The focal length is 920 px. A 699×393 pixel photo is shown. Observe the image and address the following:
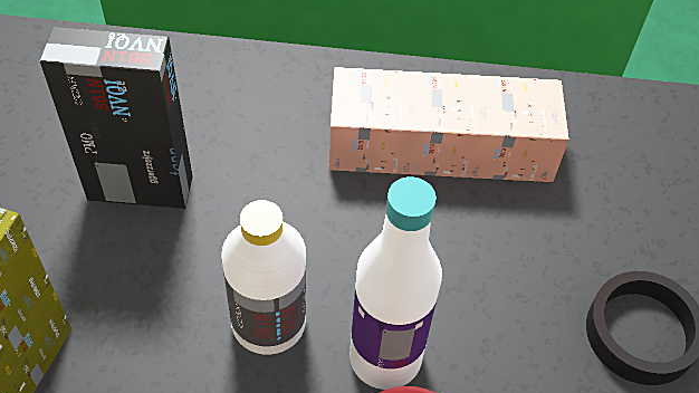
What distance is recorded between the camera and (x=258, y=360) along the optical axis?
2.481ft

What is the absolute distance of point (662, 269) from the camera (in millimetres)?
820

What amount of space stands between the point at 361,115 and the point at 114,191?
0.753 feet

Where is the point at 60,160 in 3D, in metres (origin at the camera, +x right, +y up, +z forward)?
(-0.269, 0.034, 0.863)

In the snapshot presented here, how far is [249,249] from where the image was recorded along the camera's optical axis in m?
0.658

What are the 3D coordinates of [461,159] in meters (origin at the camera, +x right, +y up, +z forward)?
(0.103, 0.034, 0.845)

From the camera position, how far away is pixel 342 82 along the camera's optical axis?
33.20 inches

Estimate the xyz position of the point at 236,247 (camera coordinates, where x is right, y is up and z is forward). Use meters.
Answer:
(-0.082, -0.037, 0.667)

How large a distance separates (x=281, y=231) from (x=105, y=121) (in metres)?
0.190

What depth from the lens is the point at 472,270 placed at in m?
0.812

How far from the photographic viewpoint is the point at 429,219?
1.894 feet

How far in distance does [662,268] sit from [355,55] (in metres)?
0.371

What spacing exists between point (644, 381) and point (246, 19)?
2.846ft

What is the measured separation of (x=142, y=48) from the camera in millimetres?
698

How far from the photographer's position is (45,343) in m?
0.725

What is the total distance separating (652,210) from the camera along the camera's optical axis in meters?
0.856
